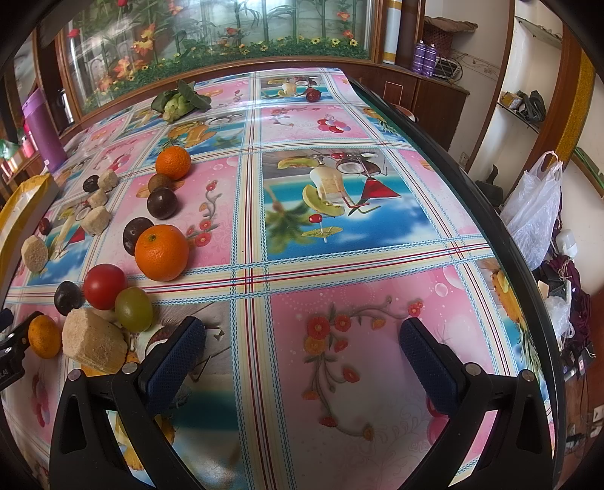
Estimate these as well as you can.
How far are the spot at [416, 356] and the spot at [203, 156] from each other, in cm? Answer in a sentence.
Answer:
That's roughly 24.5cm.
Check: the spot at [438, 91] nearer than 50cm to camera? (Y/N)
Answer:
N
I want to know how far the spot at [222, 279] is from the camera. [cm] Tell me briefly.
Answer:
Somewhere near 12.9cm.
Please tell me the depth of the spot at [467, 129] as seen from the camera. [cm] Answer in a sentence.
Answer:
Its depth is about 100.4cm.
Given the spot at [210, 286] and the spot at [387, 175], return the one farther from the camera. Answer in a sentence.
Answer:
The spot at [387, 175] is the farther one.
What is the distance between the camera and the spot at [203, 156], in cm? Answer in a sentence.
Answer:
I'd say 21.2cm.
